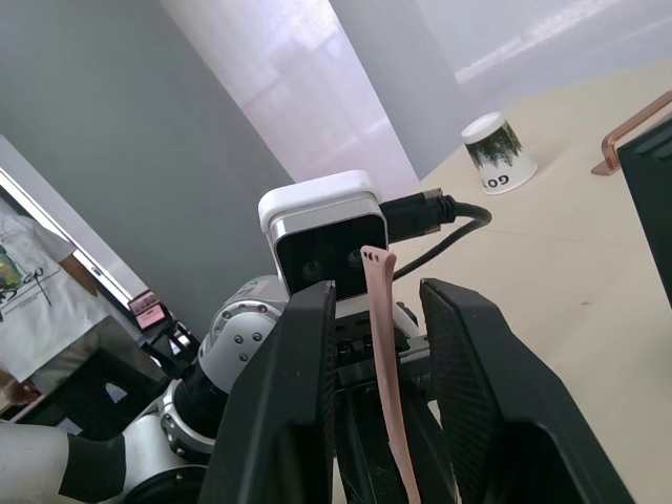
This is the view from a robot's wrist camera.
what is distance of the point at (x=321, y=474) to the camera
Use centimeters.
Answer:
Roughly 6 cm
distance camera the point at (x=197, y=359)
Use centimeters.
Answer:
Roughly 28 cm
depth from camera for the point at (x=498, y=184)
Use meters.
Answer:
Roughly 0.56 m
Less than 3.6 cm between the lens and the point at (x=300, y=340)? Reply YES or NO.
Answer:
NO
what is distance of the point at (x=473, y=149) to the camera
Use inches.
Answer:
Roughly 22 in
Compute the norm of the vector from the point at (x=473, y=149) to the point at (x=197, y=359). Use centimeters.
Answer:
Roughly 45 cm
